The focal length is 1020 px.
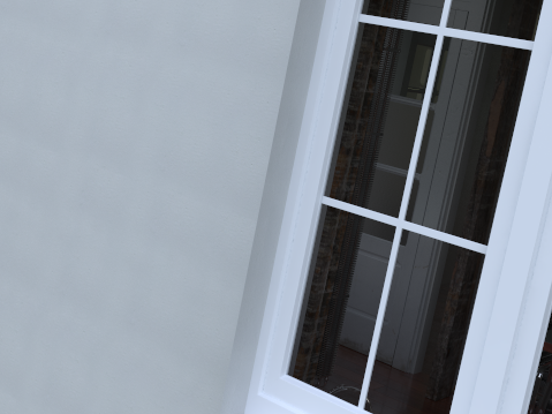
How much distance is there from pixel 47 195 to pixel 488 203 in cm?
277

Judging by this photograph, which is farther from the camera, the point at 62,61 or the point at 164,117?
the point at 62,61

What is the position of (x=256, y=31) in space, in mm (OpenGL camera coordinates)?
(-64, 575, -3333)

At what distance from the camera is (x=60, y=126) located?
3.91 metres

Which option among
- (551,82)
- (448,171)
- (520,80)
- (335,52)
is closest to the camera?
(551,82)

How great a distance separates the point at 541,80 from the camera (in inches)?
104

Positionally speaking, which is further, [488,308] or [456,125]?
[456,125]

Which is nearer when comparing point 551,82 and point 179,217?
point 551,82

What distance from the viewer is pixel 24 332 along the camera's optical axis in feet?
13.3

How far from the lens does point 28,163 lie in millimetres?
4024

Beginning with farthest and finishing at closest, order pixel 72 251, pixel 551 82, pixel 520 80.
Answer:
pixel 520 80
pixel 72 251
pixel 551 82

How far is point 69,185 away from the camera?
3880mm

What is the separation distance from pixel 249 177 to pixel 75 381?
1.14 meters

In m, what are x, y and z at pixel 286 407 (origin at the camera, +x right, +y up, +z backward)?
(0.03, -0.60, -3.13)

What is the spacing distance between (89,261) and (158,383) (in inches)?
21.5

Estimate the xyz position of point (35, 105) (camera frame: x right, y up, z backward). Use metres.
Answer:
(-0.96, 0.40, -4.00)

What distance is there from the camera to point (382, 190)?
252 inches

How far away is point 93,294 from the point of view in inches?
150

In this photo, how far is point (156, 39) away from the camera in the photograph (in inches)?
142

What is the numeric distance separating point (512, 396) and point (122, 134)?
1700mm

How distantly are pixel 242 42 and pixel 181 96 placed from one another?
32 cm

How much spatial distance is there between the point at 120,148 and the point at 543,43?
166 centimetres

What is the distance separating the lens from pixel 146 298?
365cm
